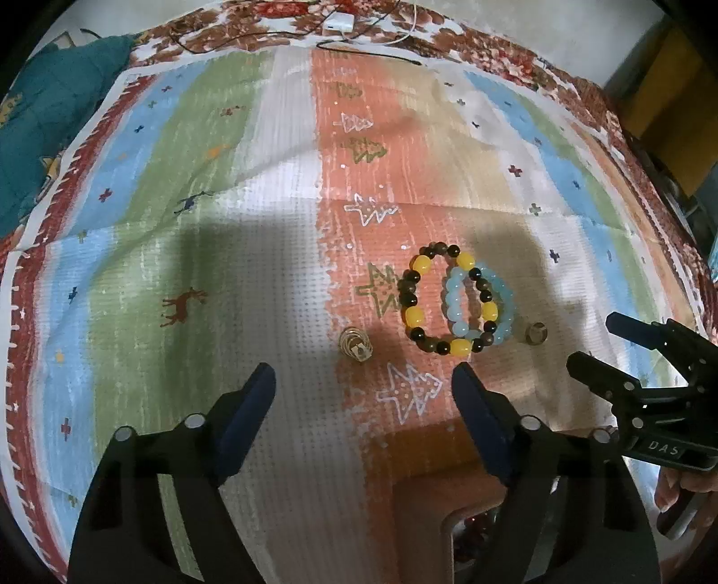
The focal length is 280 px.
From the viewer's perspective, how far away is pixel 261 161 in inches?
8.18

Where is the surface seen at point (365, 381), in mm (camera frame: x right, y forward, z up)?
(1, 161, -51)

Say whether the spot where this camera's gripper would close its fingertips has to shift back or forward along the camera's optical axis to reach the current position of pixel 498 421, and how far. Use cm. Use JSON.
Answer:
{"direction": "back", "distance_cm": 5.7}

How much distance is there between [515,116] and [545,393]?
46.6 centimetres

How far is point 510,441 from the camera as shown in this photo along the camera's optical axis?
0.216ft

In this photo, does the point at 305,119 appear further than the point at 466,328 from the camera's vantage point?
Yes

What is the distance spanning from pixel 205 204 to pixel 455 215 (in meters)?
0.204

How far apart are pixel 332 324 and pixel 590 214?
1.281ft

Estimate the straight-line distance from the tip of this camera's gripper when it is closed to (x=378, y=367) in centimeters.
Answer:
3.8

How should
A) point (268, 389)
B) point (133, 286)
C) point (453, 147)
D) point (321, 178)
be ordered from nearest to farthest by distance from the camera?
point (268, 389)
point (133, 286)
point (321, 178)
point (453, 147)

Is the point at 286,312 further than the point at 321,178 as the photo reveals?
No

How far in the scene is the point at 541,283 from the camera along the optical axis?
0.722 feet

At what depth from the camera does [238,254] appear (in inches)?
6.92

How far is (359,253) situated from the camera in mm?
194

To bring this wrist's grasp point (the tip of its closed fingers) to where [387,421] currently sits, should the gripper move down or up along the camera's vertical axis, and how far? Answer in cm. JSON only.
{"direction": "down", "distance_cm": 4.0}

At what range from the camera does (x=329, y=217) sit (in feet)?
0.661

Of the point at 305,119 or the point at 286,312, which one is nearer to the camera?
the point at 286,312

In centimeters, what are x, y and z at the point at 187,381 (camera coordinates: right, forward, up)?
(-10.8, 13.8, -5.2)

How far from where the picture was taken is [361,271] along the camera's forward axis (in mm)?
189

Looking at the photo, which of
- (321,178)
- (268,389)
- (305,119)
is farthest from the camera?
(305,119)

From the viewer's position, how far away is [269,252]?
0.181 metres

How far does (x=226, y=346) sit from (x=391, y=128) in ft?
0.871

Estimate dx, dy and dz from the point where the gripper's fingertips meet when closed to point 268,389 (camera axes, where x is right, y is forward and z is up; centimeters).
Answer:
(-3.7, -3.1, -0.2)

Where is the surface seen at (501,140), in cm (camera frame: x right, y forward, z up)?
(19.2, 30.6, 21.8)

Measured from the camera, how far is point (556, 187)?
284 mm

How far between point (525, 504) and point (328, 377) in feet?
0.427

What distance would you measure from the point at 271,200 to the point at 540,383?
257mm
